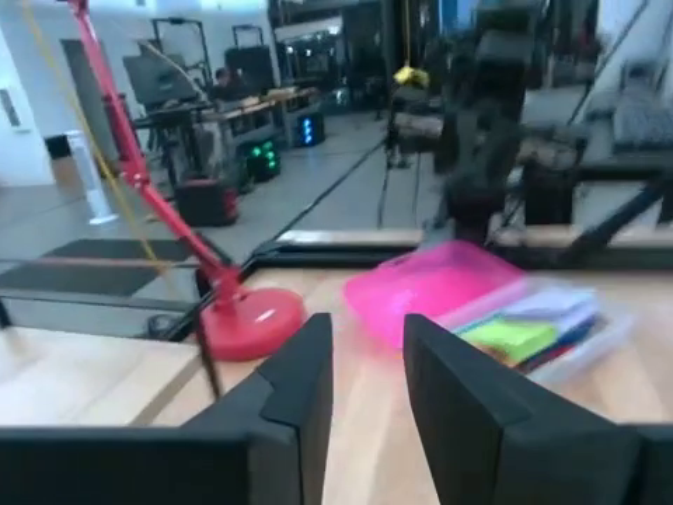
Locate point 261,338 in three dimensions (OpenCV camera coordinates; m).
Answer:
(-0.091, 0.105, 0.549)

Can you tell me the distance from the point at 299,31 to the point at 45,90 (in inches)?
118.33

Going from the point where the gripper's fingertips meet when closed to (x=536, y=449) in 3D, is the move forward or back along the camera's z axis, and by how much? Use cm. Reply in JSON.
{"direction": "back", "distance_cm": 5.8}

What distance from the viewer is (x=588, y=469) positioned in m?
0.042

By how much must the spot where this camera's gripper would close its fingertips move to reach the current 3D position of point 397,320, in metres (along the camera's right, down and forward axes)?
(0.067, 0.064, 0.454)

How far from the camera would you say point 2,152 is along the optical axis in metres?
5.198

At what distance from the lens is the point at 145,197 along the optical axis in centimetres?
60.3

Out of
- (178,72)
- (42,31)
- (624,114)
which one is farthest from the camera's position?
(42,31)

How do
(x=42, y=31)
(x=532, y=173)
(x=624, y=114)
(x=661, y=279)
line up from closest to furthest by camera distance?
(x=532, y=173), (x=661, y=279), (x=624, y=114), (x=42, y=31)

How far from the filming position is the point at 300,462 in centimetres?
6.2

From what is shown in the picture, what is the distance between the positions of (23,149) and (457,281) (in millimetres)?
6108

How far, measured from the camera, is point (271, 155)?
5.041m

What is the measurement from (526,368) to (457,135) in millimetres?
232

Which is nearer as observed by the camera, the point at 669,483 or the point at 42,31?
the point at 669,483

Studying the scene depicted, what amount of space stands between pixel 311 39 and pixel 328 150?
1.264 metres

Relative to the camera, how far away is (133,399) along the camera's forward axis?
10.57 inches

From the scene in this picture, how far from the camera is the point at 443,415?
8.0 centimetres

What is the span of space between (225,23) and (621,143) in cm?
511.4

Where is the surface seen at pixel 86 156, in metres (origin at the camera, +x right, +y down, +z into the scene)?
(-2.534, -0.971, 4.527)

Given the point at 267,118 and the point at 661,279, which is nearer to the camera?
the point at 661,279

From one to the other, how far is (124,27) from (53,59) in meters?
0.924

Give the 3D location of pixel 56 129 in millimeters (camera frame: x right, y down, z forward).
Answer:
(-3298, -1445, 5259)

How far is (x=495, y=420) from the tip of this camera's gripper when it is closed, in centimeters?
5.1

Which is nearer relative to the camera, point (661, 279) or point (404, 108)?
point (404, 108)

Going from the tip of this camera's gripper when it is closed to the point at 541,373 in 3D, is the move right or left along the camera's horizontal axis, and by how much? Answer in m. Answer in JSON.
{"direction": "right", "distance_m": 0.178}

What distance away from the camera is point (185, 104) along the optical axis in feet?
15.018

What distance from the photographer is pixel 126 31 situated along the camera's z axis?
492.0cm
